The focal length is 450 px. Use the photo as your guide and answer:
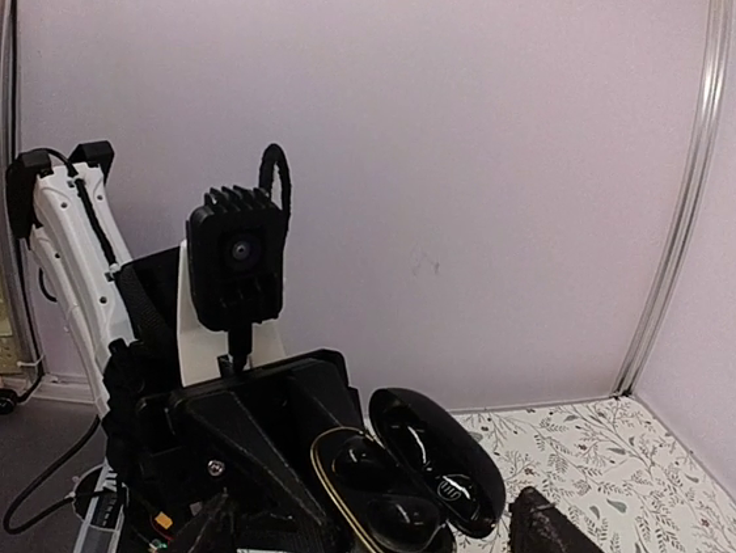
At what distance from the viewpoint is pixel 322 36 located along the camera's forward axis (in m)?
0.464

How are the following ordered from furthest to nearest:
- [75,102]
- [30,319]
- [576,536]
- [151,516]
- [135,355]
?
[30,319]
[75,102]
[151,516]
[135,355]
[576,536]

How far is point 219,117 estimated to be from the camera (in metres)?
0.479

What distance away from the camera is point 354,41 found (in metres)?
0.473

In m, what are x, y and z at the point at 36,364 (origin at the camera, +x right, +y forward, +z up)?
(-0.485, 0.518, -0.126)

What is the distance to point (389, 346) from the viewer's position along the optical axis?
634mm

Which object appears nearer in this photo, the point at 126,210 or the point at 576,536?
the point at 576,536

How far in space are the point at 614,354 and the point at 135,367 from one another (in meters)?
0.775

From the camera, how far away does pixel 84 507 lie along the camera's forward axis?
366mm

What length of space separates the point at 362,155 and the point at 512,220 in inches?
9.03

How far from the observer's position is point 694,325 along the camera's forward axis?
0.607 meters

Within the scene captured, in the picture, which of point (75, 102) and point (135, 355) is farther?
point (75, 102)

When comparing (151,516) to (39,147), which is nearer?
(151,516)

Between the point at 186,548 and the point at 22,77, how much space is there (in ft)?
1.949

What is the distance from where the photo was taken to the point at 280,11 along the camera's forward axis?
1.456 ft

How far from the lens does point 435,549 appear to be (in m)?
0.096

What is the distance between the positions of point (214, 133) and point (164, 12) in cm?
16.1

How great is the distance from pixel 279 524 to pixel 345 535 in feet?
0.120

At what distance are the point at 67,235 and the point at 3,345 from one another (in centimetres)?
38.8

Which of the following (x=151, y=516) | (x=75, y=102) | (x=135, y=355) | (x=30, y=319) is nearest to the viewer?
(x=135, y=355)

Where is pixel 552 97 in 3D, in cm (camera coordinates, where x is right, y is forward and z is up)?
(24.8, 53.7, 24.3)

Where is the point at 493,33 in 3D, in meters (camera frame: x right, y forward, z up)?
(0.157, 0.492, 0.307)

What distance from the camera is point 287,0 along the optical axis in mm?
439
